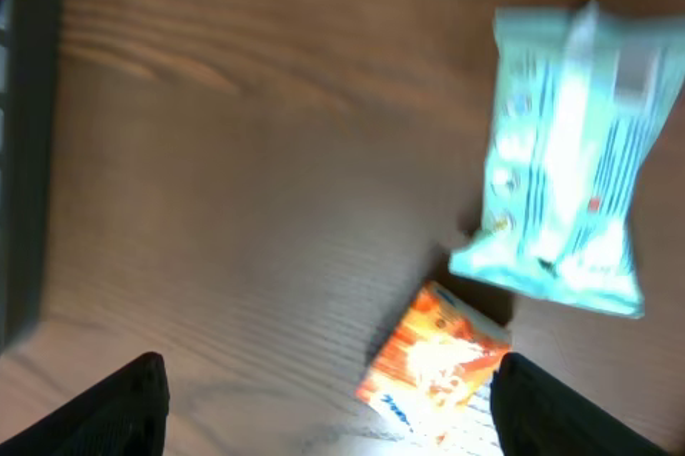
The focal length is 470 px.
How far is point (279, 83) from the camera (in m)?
0.27
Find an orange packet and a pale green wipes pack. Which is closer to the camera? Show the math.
Orange packet: pixel (444, 350), depth: about 22.9 cm
Pale green wipes pack: pixel (592, 67), depth: about 20.1 cm
Compare the depths: 20.1 < 22.9
Closer: pale green wipes pack
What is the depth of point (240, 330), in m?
0.30
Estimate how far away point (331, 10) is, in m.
0.25
